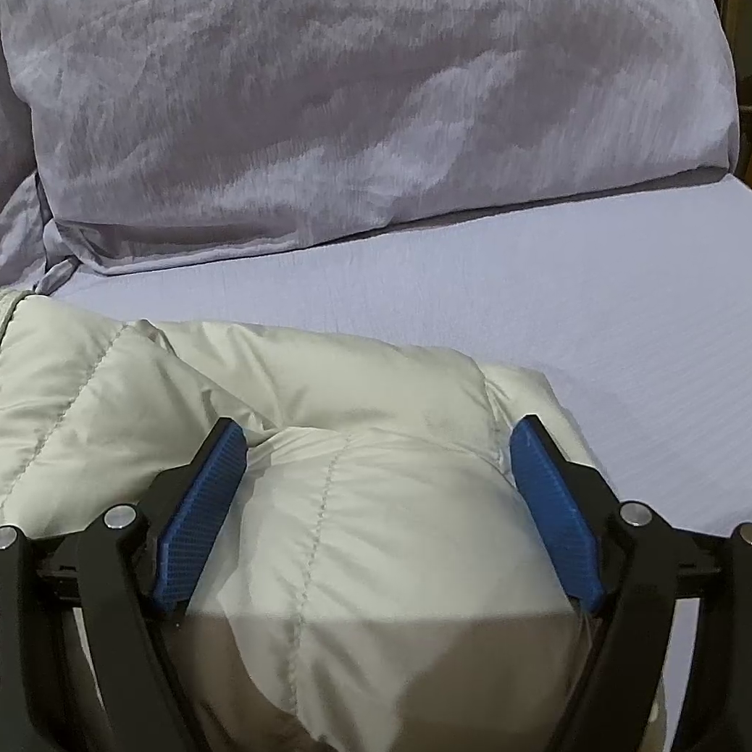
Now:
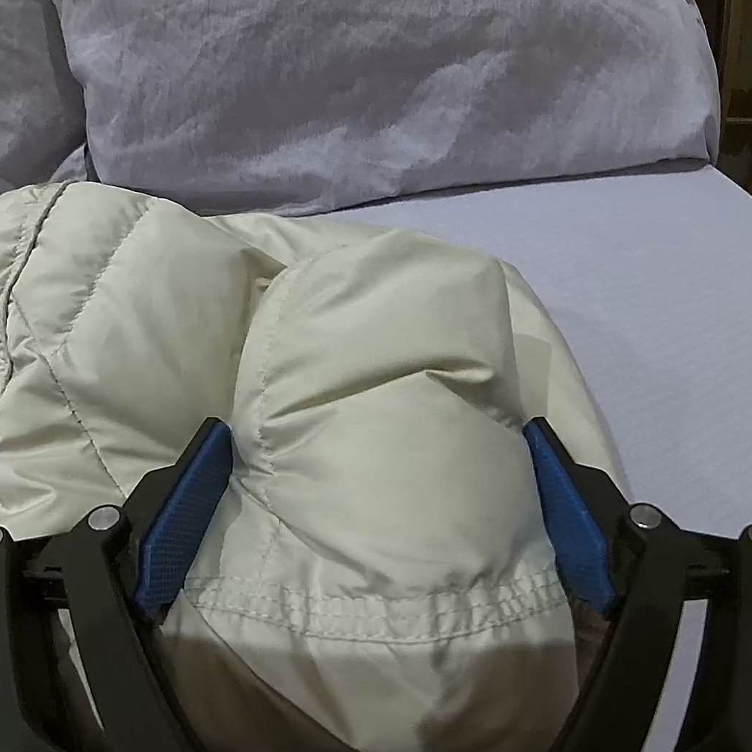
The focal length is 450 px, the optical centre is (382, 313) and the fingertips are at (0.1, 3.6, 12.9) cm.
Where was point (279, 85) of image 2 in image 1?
[240, 101]
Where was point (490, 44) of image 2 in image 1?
[496, 43]
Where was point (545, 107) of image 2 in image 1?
[558, 117]
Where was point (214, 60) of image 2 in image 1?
[162, 74]
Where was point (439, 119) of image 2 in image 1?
[435, 136]
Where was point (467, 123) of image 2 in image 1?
[469, 139]
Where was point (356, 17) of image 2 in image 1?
[331, 14]
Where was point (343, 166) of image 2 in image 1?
[321, 195]
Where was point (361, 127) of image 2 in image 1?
[341, 148]
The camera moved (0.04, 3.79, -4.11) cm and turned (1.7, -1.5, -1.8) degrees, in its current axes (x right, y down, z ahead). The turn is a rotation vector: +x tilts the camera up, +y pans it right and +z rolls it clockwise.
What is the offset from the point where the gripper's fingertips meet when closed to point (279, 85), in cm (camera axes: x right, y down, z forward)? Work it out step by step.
In image 1: (240, 101)
Lens distortion: too large to triangulate
Depth by eye ≈ 25.4 cm
Right of the camera ≈ -6.5 cm
Down from the camera ≈ -14.5 cm
Offset = (right, down, depth) - fingertips = (-6.5, -14.5, 25.4) - (0.1, 3.6, 12.9) = (-6.6, -18.1, 12.5) cm
Would the fingertips close on that exact spot? no
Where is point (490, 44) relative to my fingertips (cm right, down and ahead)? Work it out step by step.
In image 1: (496, 43)
Lens distortion: too large to triangulate
Depth by eye ≈ 24.8 cm
Right of the camera ≈ 7.0 cm
Down from the camera ≈ -17.5 cm
Offset = (right, down, depth) - fingertips = (7.0, -17.5, 24.8) - (0.1, 3.6, 12.9) = (6.9, -21.1, 11.9) cm
Would the fingertips close on that exact spot? no
